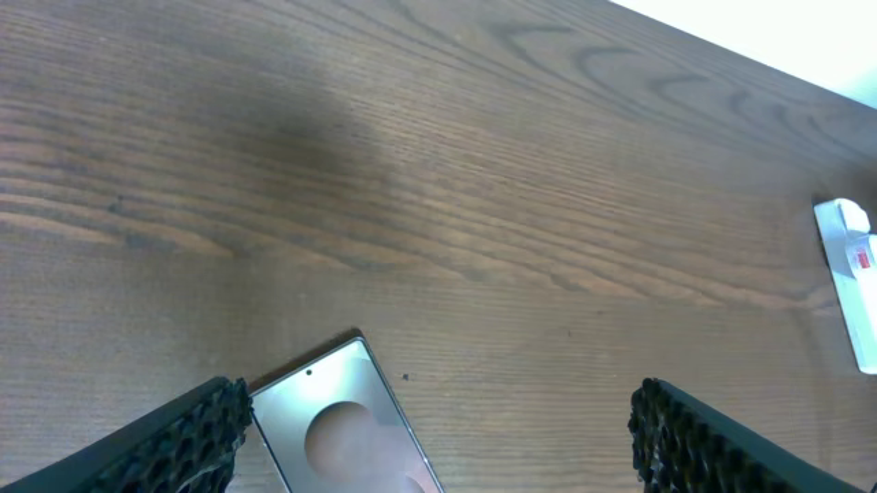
pointing at the phone at pixel x=343, y=444: required horizontal and vertical move
a: 5.9 cm right and 15.0 cm down b: 5.9 cm right and 15.0 cm up c: 5.9 cm left and 15.0 cm down d: 5.9 cm left and 15.0 cm up
Answer: c
How far does the hand have to reach forward to get level with the phone at pixel x=343, y=444?
a: 3.4 cm b: 7.7 cm c: 11.5 cm d: 5.1 cm
Answer: c
